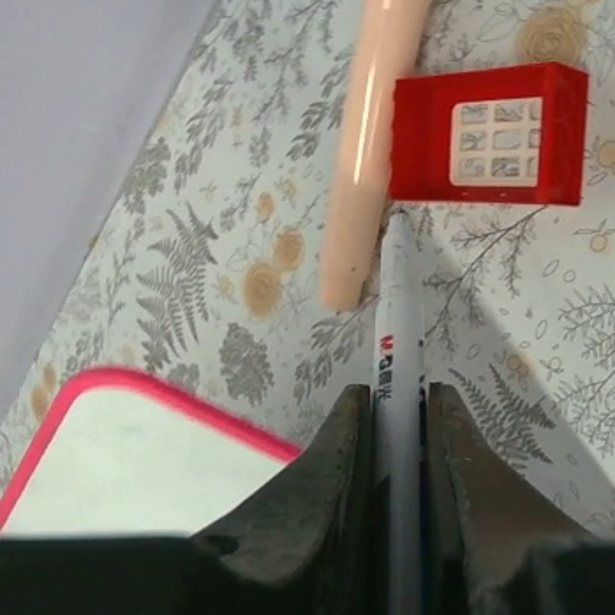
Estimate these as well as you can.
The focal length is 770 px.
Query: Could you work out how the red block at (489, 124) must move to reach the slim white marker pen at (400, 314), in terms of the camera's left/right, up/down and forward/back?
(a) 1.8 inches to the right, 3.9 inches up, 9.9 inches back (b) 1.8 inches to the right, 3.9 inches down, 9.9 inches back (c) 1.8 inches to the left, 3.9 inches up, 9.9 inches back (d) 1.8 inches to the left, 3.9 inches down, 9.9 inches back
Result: (d)
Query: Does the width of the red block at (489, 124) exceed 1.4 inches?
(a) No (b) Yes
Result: (b)
